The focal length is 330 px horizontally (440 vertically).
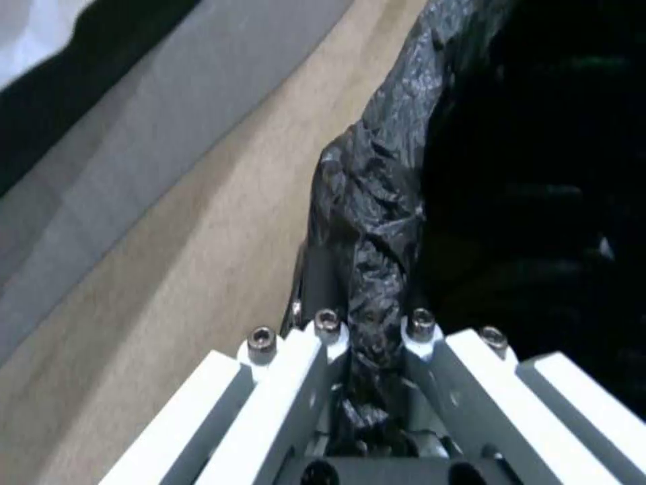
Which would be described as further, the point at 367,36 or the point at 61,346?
the point at 367,36

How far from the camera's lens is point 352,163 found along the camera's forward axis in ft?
0.381

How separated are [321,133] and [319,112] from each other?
0.048m

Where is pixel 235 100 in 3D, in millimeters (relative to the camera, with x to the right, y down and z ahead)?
(-163, -196, 603)

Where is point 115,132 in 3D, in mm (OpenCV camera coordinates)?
(-282, -111, 441)

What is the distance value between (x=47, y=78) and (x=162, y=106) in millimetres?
188

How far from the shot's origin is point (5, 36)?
0.815 feet

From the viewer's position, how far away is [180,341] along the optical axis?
44.8cm

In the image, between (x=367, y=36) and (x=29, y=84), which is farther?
(x=367, y=36)

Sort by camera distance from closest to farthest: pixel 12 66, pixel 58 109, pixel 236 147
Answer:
pixel 12 66 < pixel 58 109 < pixel 236 147

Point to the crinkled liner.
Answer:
(376, 203)

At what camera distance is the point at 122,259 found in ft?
1.658

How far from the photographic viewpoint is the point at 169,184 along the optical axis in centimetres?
56.1

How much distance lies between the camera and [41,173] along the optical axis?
0.382 metres

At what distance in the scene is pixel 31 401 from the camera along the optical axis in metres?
0.413

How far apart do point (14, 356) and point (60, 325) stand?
58 mm

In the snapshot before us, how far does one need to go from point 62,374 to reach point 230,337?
0.725 ft

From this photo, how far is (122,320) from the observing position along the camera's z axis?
46.1cm
